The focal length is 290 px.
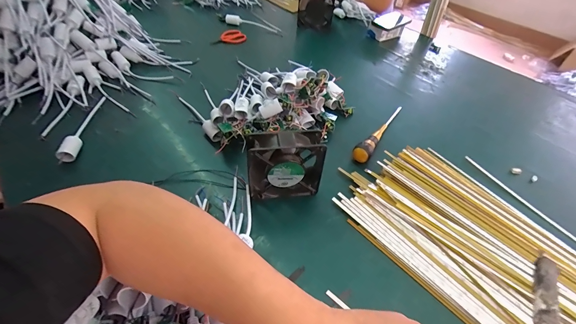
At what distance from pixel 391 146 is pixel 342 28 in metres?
0.68

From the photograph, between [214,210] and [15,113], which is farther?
[15,113]

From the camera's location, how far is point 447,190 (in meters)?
0.49

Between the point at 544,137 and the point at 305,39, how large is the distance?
755 millimetres

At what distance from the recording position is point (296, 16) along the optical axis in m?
1.08

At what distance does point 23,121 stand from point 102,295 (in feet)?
1.78

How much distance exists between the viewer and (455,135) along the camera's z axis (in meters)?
0.66

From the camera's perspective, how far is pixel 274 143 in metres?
0.44

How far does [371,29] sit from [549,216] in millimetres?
760

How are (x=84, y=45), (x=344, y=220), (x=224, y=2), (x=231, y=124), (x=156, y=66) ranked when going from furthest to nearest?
(x=224, y=2) → (x=156, y=66) → (x=84, y=45) → (x=231, y=124) → (x=344, y=220)

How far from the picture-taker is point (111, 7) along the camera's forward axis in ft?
2.22

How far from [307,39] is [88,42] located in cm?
67.2

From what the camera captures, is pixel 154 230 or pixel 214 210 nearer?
pixel 154 230

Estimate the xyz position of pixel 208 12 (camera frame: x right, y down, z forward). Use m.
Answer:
(-0.294, -0.558, 1.087)

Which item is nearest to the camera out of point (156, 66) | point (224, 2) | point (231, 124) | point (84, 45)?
point (231, 124)

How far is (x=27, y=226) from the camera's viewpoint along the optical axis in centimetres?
20.6

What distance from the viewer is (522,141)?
25.89 inches

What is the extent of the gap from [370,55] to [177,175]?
751 millimetres

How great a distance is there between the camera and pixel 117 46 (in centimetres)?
74.4

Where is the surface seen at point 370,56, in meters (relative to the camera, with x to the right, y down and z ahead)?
(0.274, -0.347, 0.964)

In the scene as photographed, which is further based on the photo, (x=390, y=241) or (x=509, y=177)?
(x=509, y=177)

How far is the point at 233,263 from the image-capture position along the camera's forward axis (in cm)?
23.1

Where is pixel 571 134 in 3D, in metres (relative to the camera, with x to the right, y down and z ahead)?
(0.685, -0.066, 0.706)
